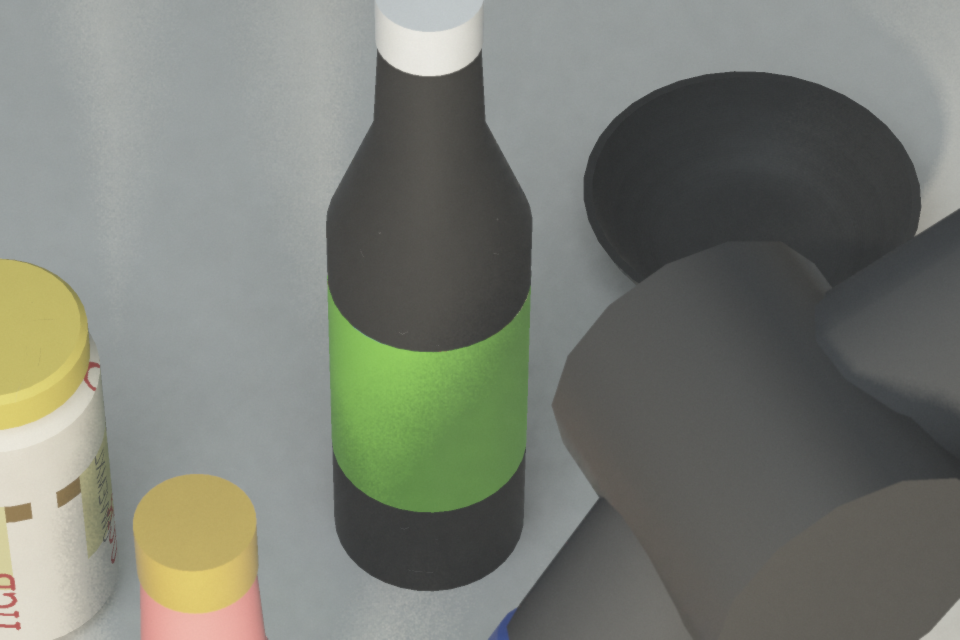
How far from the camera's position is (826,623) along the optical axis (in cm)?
89.5

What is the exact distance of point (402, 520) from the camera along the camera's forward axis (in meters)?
1.23

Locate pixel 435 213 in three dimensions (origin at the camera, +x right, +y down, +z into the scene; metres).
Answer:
(-0.013, -0.030, 1.132)

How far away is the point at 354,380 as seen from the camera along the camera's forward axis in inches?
46.73

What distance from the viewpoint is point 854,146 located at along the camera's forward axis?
134.8cm

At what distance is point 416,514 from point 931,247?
348 millimetres

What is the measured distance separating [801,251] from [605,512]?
1.425ft

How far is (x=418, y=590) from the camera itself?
4.100ft

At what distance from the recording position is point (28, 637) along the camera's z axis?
1.22m

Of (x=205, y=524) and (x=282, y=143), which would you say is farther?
(x=282, y=143)

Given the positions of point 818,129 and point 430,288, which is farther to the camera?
point 818,129

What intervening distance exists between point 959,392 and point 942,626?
14.35 inches

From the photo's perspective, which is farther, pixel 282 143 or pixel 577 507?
pixel 282 143

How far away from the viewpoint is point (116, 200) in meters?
1.36

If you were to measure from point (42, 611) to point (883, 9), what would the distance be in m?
0.40

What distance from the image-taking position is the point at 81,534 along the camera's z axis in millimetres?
1202

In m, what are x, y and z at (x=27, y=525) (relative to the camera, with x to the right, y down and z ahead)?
(-0.133, 0.061, 1.184)

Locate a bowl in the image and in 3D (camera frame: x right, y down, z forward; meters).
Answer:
[749, 175], at (0.091, -0.049, 1.360)
